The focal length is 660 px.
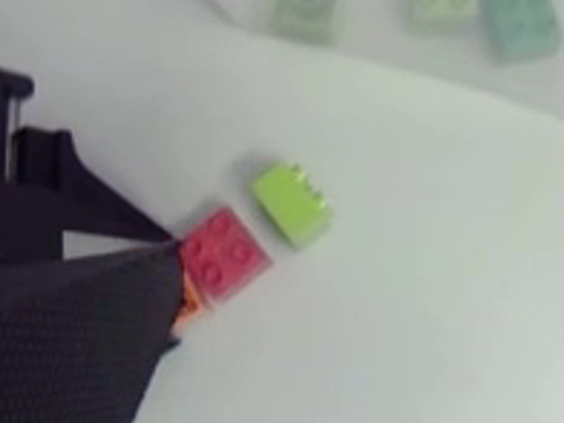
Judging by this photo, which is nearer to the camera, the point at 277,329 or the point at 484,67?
the point at 484,67

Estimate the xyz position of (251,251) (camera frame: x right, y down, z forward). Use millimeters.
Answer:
(-14, 18, 292)

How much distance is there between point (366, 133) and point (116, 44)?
147mm

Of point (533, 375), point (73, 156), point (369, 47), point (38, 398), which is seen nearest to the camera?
point (38, 398)

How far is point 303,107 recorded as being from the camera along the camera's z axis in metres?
0.324

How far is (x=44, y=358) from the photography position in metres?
0.071

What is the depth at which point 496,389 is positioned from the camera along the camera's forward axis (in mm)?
285

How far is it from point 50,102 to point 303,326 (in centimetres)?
18.2

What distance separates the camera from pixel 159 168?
0.329 meters

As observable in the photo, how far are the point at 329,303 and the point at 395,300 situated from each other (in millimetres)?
31

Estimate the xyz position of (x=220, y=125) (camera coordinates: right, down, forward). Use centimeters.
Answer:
(-3.2, -4.3, 32.9)

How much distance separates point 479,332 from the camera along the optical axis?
29.1cm

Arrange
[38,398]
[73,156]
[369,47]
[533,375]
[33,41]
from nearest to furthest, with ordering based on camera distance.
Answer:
[38,398]
[73,156]
[533,375]
[369,47]
[33,41]

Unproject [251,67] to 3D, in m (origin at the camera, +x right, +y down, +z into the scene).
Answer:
(-0.016, -0.074, 0.333)

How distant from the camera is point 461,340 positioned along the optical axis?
0.292 metres

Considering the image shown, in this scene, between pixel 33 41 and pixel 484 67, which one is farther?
pixel 33 41

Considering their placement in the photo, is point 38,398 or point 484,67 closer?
point 38,398

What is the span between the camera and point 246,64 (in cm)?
33.4

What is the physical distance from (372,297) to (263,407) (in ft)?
0.241

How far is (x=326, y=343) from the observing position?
0.301 m

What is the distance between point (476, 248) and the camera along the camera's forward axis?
0.299 meters

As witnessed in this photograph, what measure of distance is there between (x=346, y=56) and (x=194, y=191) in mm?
104

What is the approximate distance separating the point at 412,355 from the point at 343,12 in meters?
0.158
